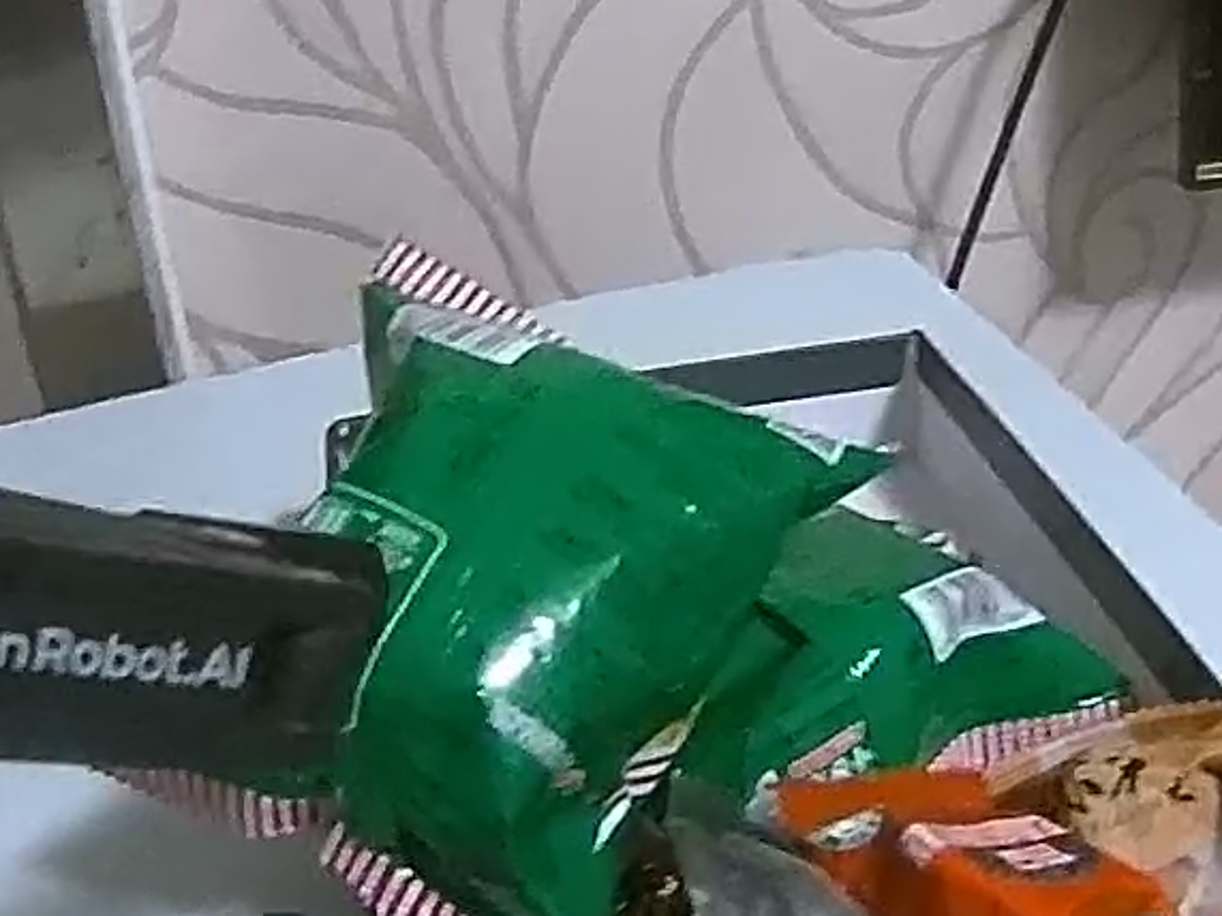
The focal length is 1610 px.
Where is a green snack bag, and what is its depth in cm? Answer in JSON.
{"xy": [576, 529], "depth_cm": 27.4}
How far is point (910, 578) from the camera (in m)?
0.334
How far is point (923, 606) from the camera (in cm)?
32.8
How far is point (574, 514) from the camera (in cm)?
27.6
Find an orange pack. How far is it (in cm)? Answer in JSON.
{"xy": [1004, 906], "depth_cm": 24.0}
